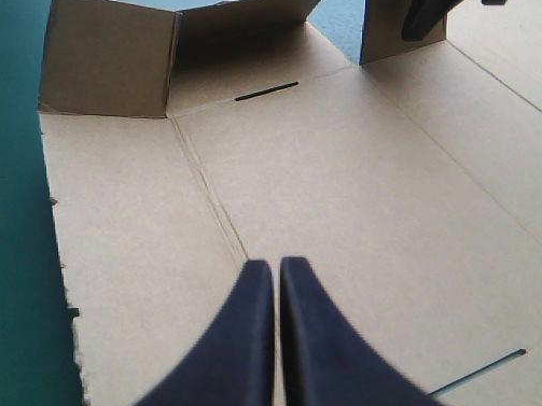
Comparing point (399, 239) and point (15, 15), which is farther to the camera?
point (15, 15)

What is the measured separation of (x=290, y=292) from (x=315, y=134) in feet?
0.98

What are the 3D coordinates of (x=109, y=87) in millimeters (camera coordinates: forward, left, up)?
(416, 128, 91)

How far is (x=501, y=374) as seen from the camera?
26.9 cm

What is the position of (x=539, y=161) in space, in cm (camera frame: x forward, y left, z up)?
(35.7, -17.8, 2.8)

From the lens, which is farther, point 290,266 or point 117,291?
point 117,291

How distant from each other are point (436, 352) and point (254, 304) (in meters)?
0.21

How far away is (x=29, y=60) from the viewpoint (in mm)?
496

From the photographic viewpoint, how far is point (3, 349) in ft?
0.98

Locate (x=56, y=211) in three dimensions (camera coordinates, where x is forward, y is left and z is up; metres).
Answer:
(0.347, 0.138, -0.005)

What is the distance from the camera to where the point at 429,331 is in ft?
0.94

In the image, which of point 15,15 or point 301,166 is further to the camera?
point 15,15

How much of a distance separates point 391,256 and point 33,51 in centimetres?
40.2

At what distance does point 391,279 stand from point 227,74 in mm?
237

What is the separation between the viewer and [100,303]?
0.996 feet

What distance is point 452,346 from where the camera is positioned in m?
0.28

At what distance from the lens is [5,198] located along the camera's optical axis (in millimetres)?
373

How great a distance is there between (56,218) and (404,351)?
0.732 ft

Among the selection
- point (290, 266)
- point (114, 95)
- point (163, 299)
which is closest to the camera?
point (290, 266)

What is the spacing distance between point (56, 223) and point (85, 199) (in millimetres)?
26

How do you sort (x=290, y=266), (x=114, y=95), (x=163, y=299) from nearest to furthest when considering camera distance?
(x=290, y=266) → (x=163, y=299) → (x=114, y=95)

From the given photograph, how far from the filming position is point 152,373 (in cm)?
27.7

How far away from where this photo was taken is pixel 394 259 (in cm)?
31.5
